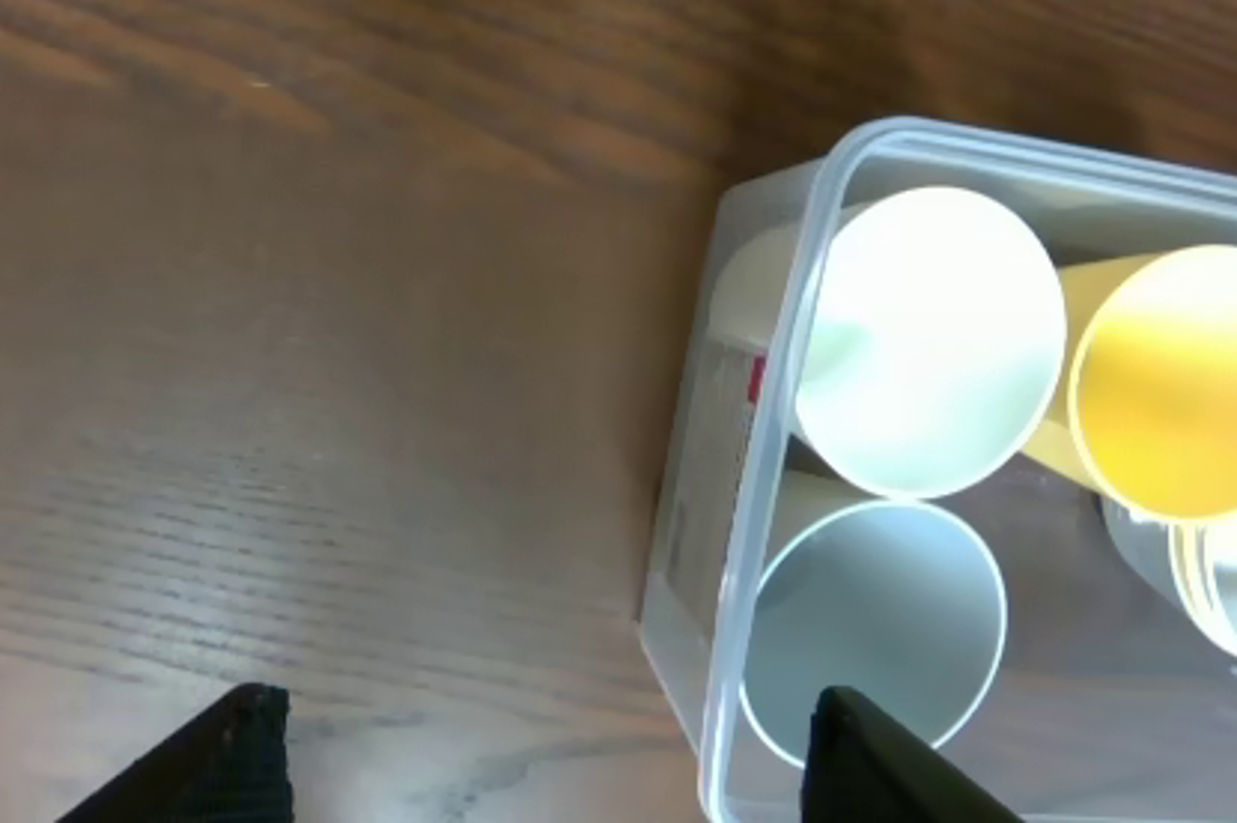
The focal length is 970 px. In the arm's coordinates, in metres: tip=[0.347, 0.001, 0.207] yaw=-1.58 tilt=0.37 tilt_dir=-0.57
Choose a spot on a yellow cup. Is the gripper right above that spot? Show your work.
Yellow cup: pixel (1175, 427)
Where the gripper would land: (390, 403)
Offset right in the picture ≈ 0.222 m
Offset up in the picture ≈ -0.001 m
Picture right, in the arm's axes = (cos(yaw), sin(yaw)) = (cos(-1.58), sin(-1.58)) = (-0.009, -1.000)
Picture up, in the arm's axes = (-sin(yaw), cos(yaw)) = (1.000, -0.009)
Move = offset right · picture right + offset up · picture up = 0.222 · (-0.009, -1.000) + (-0.001) · (1.000, -0.009) = (-0.003, -0.222) m
New position = tip + move = (0.347, 0.001) + (-0.003, -0.222) = (0.344, -0.221) m
Distance to move = √((-0.003)² + (-0.222)²) = 0.222 m
Lined up (within 0.02 m)? 0.222 ≥ 0.02, so no
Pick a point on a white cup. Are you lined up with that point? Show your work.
White cup: pixel (877, 618)
Where the gripper would land: (390, 403)
Offset right in the picture ≈ 0.143 m
Offset up in the picture ≈ -0.061 m
Picture right, in the arm's axes = (cos(yaw), sin(yaw)) = (cos(-1.58), sin(-1.58)) = (-0.009, -1.000)
Picture up, in the arm's axes = (-sin(yaw), cos(yaw)) = (1.000, -0.009)
Move = offset right · picture right + offset up · picture up = 0.143 · (-0.009, -1.000) + (-0.061) · (1.000, -0.009) = (-0.062, -0.142) m
New position = tip + move = (0.347, 0.001) + (-0.062, -0.142) = (0.285, -0.141) m
Distance to move = √((-0.062)² + (-0.142)²) = 0.155 m
Lined up (within 0.02 m)? 0.155 ≥ 0.02, so no
